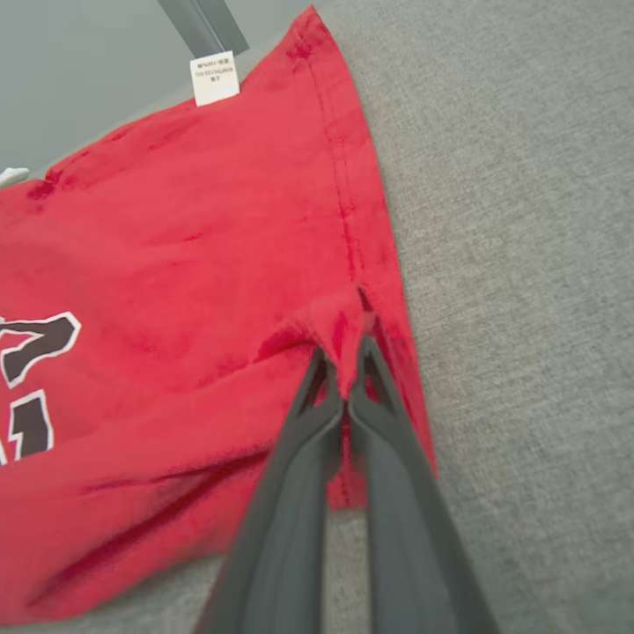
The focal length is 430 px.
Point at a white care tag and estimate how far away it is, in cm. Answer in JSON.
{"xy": [214, 67], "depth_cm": 24.9}
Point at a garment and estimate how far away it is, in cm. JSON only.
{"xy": [46, 390], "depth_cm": 16.0}
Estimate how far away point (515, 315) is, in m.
0.121
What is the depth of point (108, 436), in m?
0.136
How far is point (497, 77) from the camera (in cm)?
17.3
